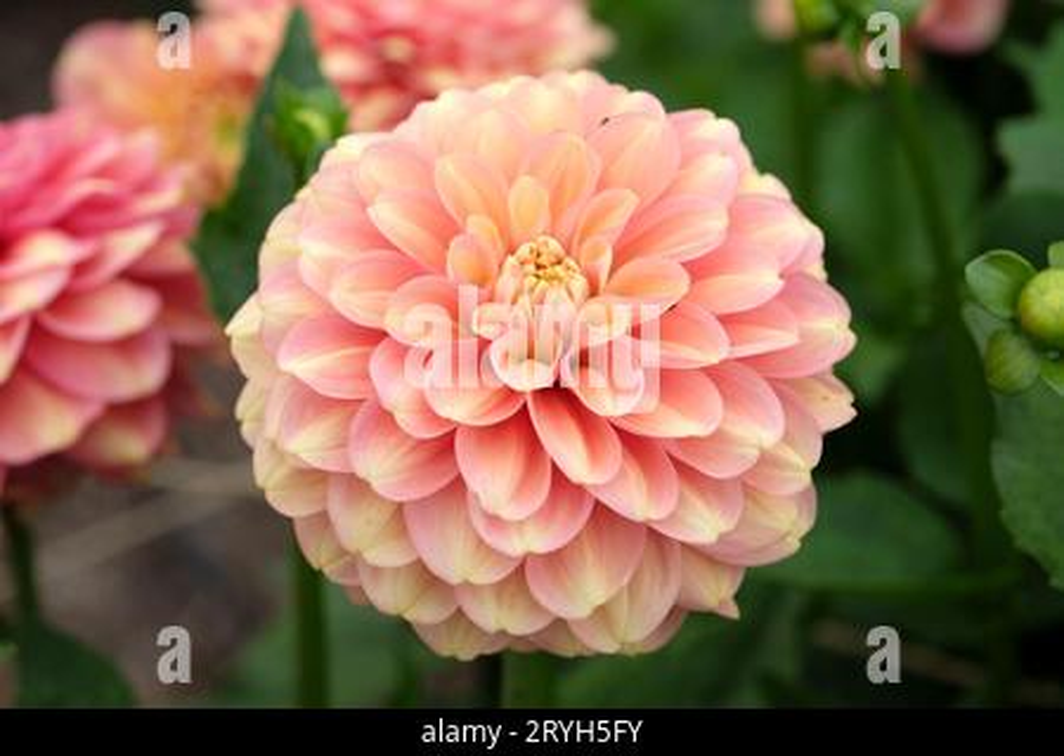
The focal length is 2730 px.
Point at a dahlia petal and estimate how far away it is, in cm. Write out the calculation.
Position in the image: (102, 365)
Endpoints: (27, 360), (169, 369)
Size in the image = sqrt((169 - 27)**2 + (369 - 360)**2) = 142 px
True size ~ 2.7 cm
Depth = focal length * true size / size in the image = 2730 * 2.7 / 142 = 51.9 cm
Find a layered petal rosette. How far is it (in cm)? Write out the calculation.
Position in the image: (542, 367)
Endpoints: (249, 381), (850, 348)
Size in the image = sqrt((850 - 249)**2 + (381 - 348)**2) = 602 px
True size ~ 10.0 cm
Depth = focal length * true size / size in the image = 2730 * 10.0 / 602 = 45.3 cm
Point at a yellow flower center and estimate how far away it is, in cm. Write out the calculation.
Position in the image: (542, 272)
Endpoints: (502, 272), (582, 275)
Size in the image = sqrt((582 - 502)**2 + (275 - 272)**2) = 80 px
True size ~ 1.4 cm
Depth = focal length * true size / size in the image = 2730 * 1.4 / 80 = 47.8 cm
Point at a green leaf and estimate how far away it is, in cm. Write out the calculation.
Position in the image: (261, 176)
Endpoints: (216, 310), (308, 22)
Size in the image = sqrt((308 - 216)**2 + (310 - 22)**2) = 302 px
True size ~ 5.9 cm
Depth = focal length * true size / size in the image = 2730 * 5.9 / 302 = 53.3 cm
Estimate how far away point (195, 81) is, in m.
0.622
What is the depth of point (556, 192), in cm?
47.0
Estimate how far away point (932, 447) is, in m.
0.592
